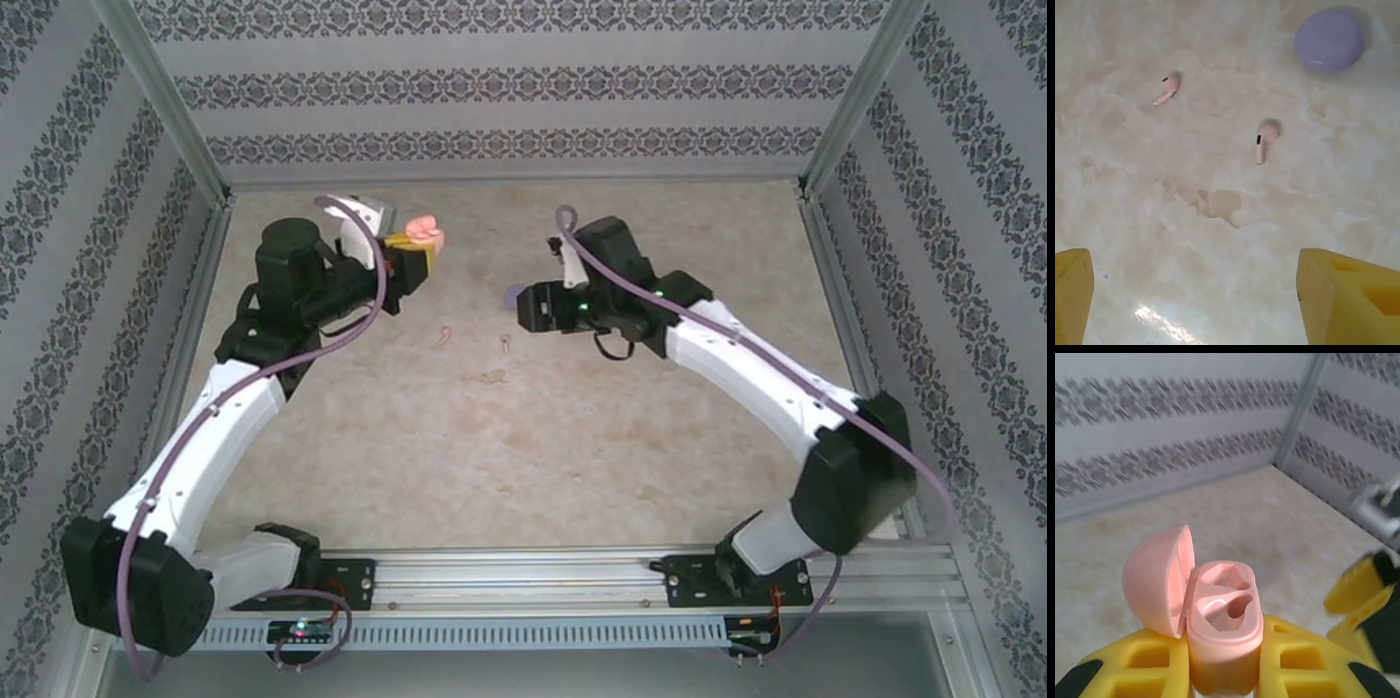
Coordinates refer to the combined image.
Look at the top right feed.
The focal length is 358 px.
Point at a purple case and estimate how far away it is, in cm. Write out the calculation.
Pixel: (1329, 40)
Edges: (1317, 12), (1343, 69)
Span in the image = sqrt((1343 - 1317)^2 + (69 - 12)^2) = 63 px
True span: about 5.0 cm
Depth = focal length * true span / span in the image = 358 * 5.0 / 63 = 28.4 cm
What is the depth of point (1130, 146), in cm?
34.4
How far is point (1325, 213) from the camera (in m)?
0.260
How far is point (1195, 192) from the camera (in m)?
0.306
